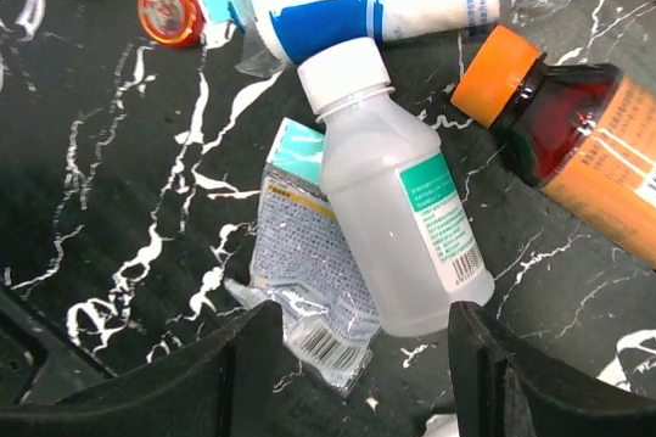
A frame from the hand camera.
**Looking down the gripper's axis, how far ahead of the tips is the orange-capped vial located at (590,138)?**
Estimated 2.9 cm.

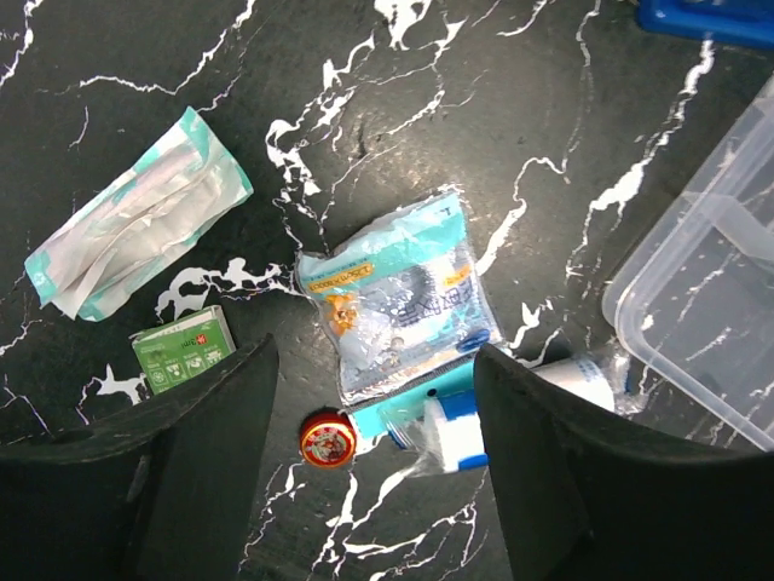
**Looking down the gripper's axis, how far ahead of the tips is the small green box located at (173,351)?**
Estimated 1.6 cm.

